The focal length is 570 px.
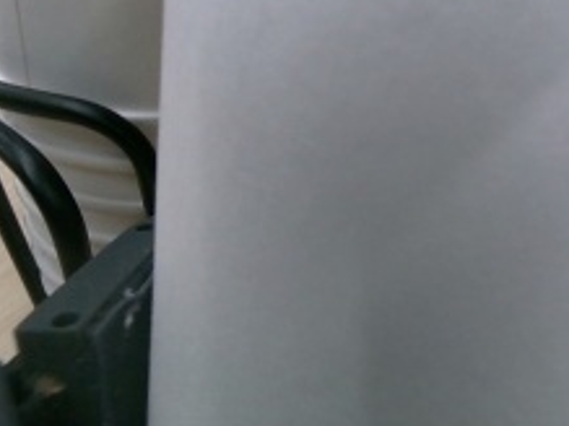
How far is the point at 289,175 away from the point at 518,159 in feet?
0.067

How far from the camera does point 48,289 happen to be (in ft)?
0.710

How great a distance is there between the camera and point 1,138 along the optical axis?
0.130 meters

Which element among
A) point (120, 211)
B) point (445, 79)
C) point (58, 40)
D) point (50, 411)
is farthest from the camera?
point (120, 211)

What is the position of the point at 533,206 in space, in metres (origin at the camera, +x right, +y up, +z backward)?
(0.022, 0.001, -0.047)

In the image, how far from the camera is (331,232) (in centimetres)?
5.2

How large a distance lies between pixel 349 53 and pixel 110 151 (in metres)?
0.119

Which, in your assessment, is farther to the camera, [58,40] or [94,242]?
[94,242]

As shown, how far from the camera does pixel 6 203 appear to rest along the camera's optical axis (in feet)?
0.655

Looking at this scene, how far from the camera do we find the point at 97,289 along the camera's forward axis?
0.072 m

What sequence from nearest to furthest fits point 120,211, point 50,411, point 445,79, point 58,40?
point 445,79
point 50,411
point 58,40
point 120,211

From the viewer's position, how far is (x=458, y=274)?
1.94 inches

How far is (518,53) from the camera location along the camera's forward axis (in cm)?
4.4

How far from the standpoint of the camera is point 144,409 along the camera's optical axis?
0.073 metres

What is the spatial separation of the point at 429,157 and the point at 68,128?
126mm

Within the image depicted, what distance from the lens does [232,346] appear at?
2.26 inches

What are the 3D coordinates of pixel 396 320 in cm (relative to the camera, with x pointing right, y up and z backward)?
(1.0, -1.0, -5.2)

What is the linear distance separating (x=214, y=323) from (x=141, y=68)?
0.335 ft

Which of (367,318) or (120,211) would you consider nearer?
(367,318)

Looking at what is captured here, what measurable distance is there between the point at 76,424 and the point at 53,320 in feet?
0.039

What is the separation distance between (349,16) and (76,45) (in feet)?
0.370

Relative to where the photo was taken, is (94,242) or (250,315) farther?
(94,242)

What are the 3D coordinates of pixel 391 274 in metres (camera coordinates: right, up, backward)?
(0.010, -0.006, -0.051)
